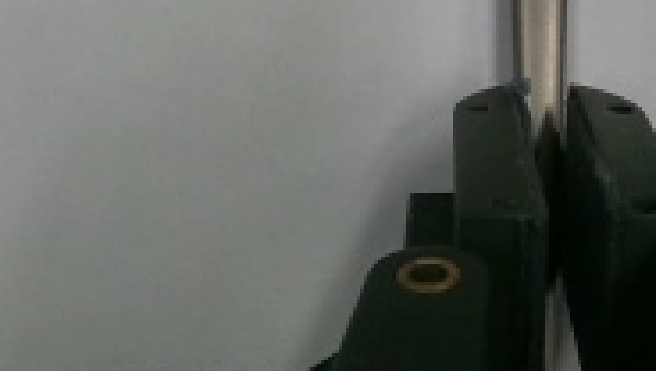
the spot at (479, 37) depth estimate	10.8 cm
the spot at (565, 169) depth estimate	8.9 cm
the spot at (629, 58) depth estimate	10.8 cm
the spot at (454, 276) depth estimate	6.9 cm
